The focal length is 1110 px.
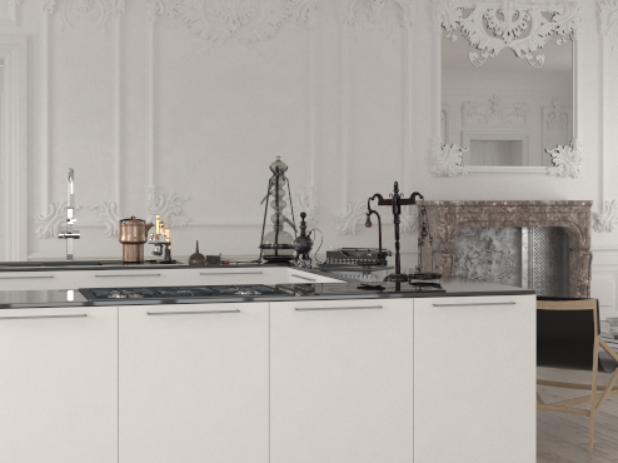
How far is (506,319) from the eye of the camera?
4.85 meters

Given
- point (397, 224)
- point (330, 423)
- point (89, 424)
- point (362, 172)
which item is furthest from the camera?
point (362, 172)

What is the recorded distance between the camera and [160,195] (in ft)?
30.7

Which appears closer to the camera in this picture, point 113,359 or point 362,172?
point 113,359

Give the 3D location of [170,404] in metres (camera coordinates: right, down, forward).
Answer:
(-0.55, 0.69, 4.44)

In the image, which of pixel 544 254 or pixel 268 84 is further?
pixel 544 254

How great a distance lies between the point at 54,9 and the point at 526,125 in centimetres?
441

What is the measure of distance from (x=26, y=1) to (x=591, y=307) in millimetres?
5498

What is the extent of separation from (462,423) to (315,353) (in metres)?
0.74

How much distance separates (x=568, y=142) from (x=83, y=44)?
15.1ft

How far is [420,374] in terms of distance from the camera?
474cm

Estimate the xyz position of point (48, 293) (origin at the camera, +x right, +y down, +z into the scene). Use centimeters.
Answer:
(-111, 26, 467)

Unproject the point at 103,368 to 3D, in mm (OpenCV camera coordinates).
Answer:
(-811, 538, 4354)

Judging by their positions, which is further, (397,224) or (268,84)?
(268,84)

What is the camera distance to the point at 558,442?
232 inches

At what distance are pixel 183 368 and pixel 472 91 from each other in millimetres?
6343

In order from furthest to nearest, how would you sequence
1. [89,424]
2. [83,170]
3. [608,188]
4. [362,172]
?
1. [608,188]
2. [362,172]
3. [83,170]
4. [89,424]

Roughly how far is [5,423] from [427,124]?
6.46 metres

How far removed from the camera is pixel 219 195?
9526mm

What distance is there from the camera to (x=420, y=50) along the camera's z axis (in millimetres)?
10019

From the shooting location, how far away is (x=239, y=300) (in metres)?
4.51

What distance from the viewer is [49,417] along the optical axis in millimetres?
4298

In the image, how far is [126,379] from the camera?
4.38 metres
